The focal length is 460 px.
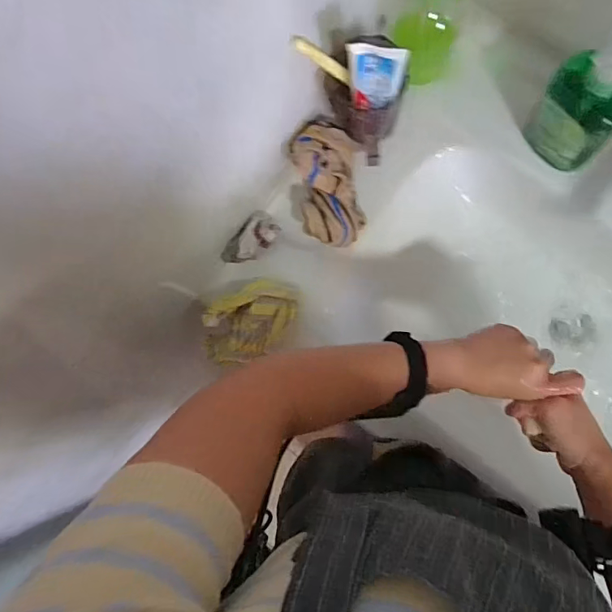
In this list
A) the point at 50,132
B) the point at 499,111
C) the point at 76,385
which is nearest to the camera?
the point at 50,132

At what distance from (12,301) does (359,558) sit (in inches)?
11.56

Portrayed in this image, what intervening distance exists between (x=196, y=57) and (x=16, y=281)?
20.0cm

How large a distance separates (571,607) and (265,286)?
380 millimetres

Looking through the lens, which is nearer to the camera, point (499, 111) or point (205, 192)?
point (205, 192)

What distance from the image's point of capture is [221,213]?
1.638 feet

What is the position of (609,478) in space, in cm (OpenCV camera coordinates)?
(26.7, 15.2, 38.6)

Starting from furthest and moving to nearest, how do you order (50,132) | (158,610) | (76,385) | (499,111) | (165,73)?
1. (499,111)
2. (76,385)
3. (165,73)
4. (50,132)
5. (158,610)

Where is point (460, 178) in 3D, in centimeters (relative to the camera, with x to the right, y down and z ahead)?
(20.3, -16.6, 59.9)

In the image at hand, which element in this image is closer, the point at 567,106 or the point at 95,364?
the point at 567,106

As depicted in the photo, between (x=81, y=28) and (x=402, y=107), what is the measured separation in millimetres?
382

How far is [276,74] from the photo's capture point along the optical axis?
436mm

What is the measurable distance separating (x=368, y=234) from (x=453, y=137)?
6.27 inches

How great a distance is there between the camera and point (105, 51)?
28.3cm

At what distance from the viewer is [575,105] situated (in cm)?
43.6

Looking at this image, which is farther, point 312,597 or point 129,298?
point 129,298

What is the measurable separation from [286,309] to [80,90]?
291mm

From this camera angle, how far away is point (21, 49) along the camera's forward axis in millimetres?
249

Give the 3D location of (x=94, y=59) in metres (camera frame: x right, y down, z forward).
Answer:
(-0.121, -0.142, 0.282)

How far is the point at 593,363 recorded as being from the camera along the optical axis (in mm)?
603

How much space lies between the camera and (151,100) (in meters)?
0.33

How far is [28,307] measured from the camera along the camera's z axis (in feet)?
1.19

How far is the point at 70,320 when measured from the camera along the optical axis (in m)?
0.43
